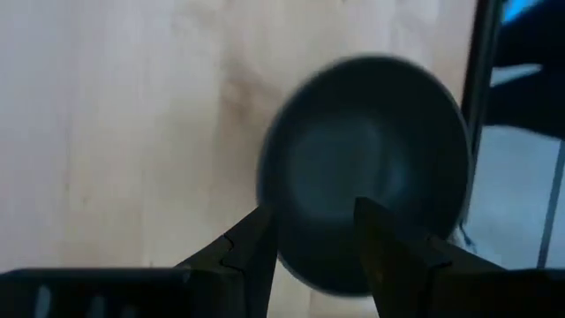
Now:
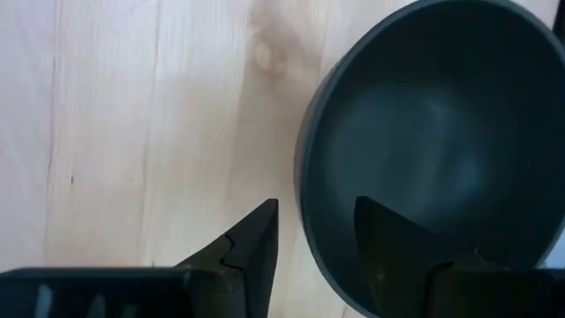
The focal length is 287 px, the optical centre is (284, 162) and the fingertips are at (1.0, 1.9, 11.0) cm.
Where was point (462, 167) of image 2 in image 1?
[393, 174]
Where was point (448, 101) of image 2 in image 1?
[379, 127]
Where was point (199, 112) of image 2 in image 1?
[184, 137]
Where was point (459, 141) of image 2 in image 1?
[390, 154]
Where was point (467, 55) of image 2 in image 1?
[390, 95]
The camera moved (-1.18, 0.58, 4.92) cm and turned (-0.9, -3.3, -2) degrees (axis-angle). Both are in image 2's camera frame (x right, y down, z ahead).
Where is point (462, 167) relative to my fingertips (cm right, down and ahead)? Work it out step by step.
In image 1: (393, 174)
Lens distortion: small
With the camera's turn undone = (393, 174) rotated by (0.9, 3.3, 2) degrees = (412, 174)
Disparity in x = 412 - 462 = -50 px
Pixels from centre = 412 - 284 = 128 px
Depth = (focal length * move right - pixels from centre * move ahead) / disparity = (287 * (-1.18) - 128 * 4.92) / (-50) = (-338.66 - 629.76) / (-50) = -968.42 / (-50) = 19.4 cm
Right of the camera = (x - centre x) * depth / focal length = (462 - 284) * 19.4 / 287 = 12.0 cm
Down from the camera = (y - centre y) * depth / focal length = (167 - 162) * 19.4 / 287 = 0.3 cm
Offset = (right, down, depth) - fingertips = (12.0, 0.3, 19.4) - (1.0, 1.9, 11.0) = (11.0, -1.6, 8.4) cm
Would the fingertips close on that exact spot? no
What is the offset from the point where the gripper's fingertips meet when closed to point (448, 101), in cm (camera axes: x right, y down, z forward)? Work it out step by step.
In image 1: (379, 127)
Lens distortion: small
With the camera's turn undone = (379, 127) rotated by (0.9, 3.3, 2) degrees = (399, 125)
Disparity in x = 399 - 448 = -49 px
Pixels from centre = 399 - 284 = 115 px
Depth = (focal length * move right - pixels from centre * move ahead) / disparity = (287 * (-1.18) - 115 * 4.92) / (-49) = (-338.66 - 565.8) / (-49) = -904.46 / (-49) = 18.5 cm
Right of the camera = (x - centre x) * depth / focal length = (448 - 284) * 18.5 / 287 = 10.6 cm
Down from the camera = (y - centre y) * depth / focal length = (101 - 162) * 18.5 / 287 = -3.9 cm
Offset = (right, down, depth) - fingertips = (10.6, -3.9, 18.5) - (1.0, 1.9, 11.0) = (9.6, -5.8, 7.5) cm
Would the fingertips close on that exact spot? no
